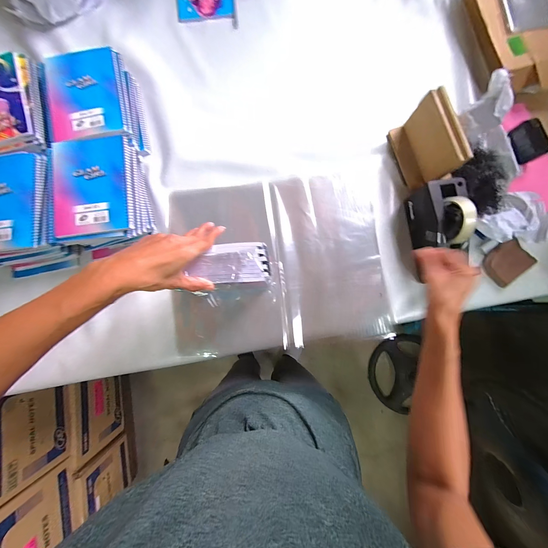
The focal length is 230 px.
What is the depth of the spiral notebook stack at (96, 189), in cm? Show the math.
Endpoints: (101, 136), (101, 239)
Physical size ≈ 22.6 cm
Size in the image = 239 − 136 = 103 px
Distance from the camera = focal length × physical size ÷ size in the image = 230 × 22.6 ÷ 103 = 50.5 cm
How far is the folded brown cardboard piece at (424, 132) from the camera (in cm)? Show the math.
Endpoints: (423, 97), (454, 171)
Physical size ≈ 17.6 cm
Size in the image = √((454 − 423)² + (171 − 97)²) = 80 px
Distance from the camera = focal length × physical size ÷ size in the image = 230 × 17.6 ÷ 80 = 50.6 cm
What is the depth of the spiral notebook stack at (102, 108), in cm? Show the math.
Endpoints: (45, 58), (149, 153)
Physical size ≈ 32.3 cm
Size in the image = √((149 − 45)² + (153 − 58)²) = 141 px
Distance from the camera = focal length × physical size ÷ size in the image = 230 × 32.3 ÷ 141 = 52.7 cm
